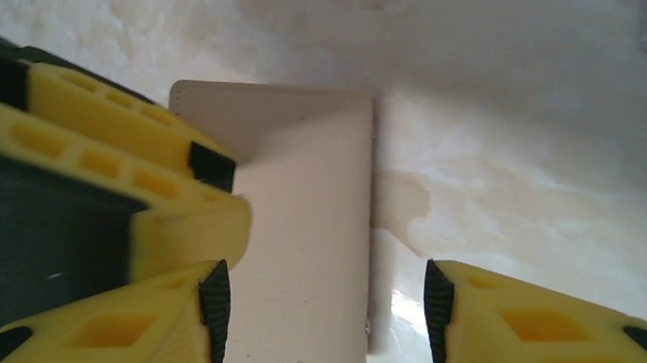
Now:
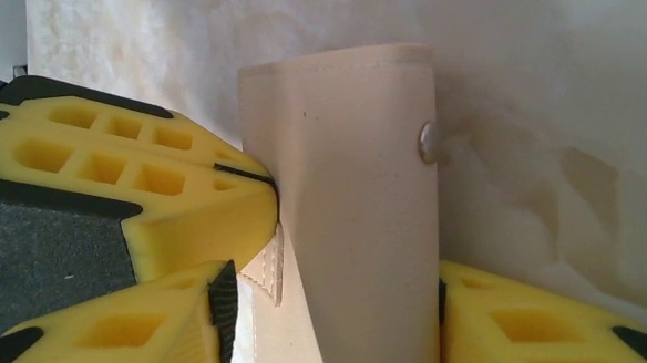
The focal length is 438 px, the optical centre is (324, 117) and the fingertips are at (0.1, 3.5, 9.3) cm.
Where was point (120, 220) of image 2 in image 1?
[129, 212]
